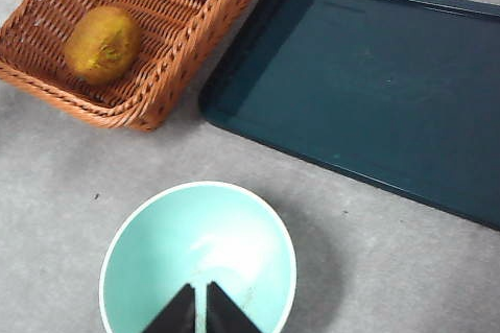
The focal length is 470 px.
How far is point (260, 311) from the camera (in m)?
0.296
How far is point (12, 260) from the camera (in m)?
0.386
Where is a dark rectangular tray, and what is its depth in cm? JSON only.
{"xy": [377, 82], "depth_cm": 34.8}
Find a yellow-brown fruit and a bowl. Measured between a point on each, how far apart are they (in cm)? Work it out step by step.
Yellow-brown fruit: at (103, 43), depth ≈ 38.9 cm
Bowl: at (198, 270), depth ≈ 32.9 cm
Offset in the image plane ≈ 19.4 cm
Depth offset = 38.9 - 32.9 = 6.0 cm
Total distance = √(offset in the image plane² + depth offset²) = √(19.4² + 6.0²) = 20.3 cm
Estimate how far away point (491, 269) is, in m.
0.274
